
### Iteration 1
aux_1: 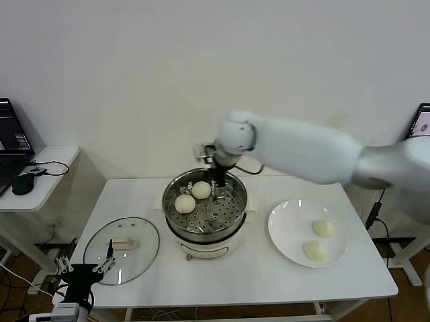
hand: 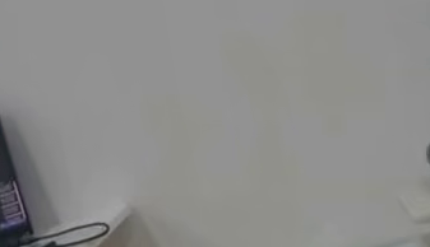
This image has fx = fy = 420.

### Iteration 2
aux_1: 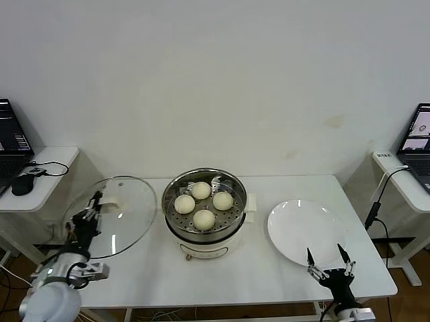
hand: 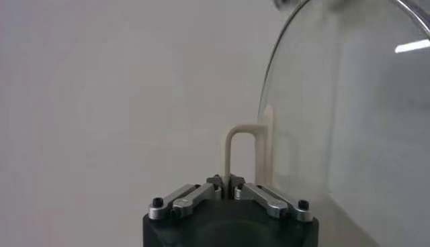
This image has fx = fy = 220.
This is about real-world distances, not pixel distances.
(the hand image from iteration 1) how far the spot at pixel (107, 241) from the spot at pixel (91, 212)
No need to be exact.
About 0.06 m apart.
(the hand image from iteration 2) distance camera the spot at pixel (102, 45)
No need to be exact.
Looks like 0.60 m.
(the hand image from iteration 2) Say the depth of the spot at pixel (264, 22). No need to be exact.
Around 0.56 m.
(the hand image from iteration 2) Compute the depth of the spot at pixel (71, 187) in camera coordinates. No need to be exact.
That's 0.65 m.
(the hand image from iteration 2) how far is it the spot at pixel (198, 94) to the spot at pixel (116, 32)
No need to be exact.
I get 0.28 m.
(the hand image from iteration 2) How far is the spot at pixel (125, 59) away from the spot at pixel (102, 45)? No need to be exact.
Around 0.07 m.
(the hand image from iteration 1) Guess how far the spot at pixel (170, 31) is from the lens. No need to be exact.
The camera is 0.70 m from the spot at pixel (170, 31).
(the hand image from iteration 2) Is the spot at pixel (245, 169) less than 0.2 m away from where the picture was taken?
No.
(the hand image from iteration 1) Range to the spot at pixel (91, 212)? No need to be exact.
Looks like 0.76 m.
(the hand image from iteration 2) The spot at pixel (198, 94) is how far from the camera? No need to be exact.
Depth: 0.60 m.
